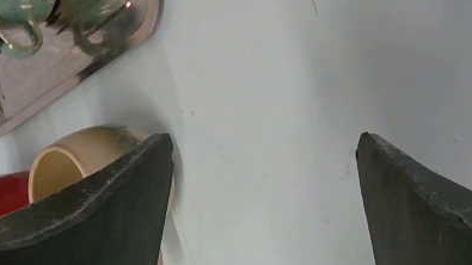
If the tan mug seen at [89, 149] were knocked straight sideways toward the closer of the photo's left and right edges, which edge would it head for, right or left?
Left
Suppose the tan mug gets bumped leftward in the photo. Does that move it toward the centre?
No
